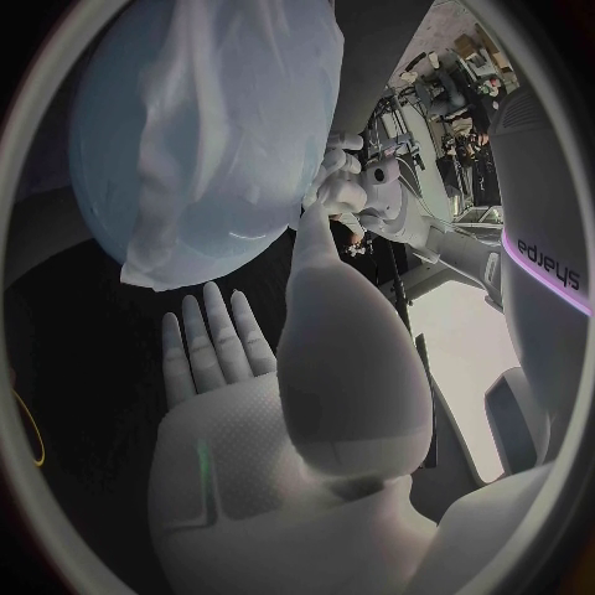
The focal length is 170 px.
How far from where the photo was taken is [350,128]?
39.7 centimetres

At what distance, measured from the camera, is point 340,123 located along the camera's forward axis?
0.36m
